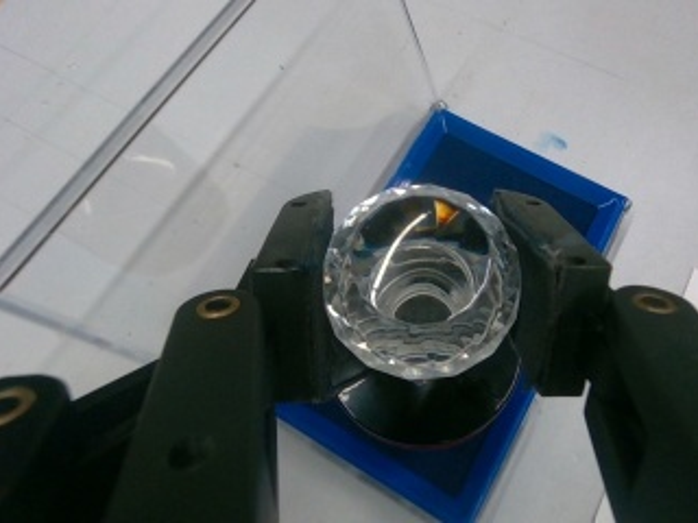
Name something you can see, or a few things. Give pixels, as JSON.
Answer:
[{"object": "faceted clear knob", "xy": [422, 282]}]

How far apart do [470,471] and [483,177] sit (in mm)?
106

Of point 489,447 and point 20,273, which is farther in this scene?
point 20,273

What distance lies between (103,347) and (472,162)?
15.8 centimetres

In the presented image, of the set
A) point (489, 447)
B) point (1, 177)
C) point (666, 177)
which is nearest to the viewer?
point (489, 447)

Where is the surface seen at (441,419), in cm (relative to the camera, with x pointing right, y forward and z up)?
(2.1, 10.5, -3.6)

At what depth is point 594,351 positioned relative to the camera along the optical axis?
0.258 feet

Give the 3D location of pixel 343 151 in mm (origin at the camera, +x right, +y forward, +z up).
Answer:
(-2, 205, 47)

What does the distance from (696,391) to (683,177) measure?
6.81 inches

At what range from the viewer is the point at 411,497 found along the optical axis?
0.482 ft

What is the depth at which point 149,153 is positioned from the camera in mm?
213

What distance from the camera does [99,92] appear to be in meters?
0.225

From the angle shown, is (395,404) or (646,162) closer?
(395,404)

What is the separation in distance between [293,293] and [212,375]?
21 millimetres

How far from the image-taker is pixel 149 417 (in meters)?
0.058

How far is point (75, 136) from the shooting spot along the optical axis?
21.9cm

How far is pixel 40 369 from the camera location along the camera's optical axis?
0.613ft

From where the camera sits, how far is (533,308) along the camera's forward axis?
0.086m
